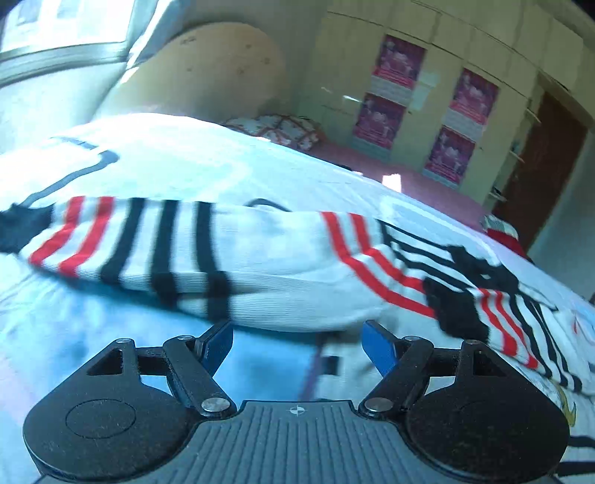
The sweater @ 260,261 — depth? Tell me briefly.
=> The sweater @ 260,261 lies at roughly 229 mm from the camera.
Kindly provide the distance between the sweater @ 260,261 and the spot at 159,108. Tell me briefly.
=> distance from the sweater @ 260,261 to the spot at 159,108 is roughly 1037 mm
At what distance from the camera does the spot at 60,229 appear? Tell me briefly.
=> From the lens, the spot at 60,229 is about 184 mm away.
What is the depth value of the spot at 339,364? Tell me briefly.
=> The spot at 339,364 lies at roughly 167 mm from the camera.
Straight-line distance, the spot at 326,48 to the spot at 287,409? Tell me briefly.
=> The 3D distance between the spot at 326,48 and the spot at 287,409 comes to 2787 mm.
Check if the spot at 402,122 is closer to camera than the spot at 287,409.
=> No.
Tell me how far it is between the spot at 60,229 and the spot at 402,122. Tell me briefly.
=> A string stretched from the spot at 60,229 to the spot at 402,122 would measure 2650 mm.
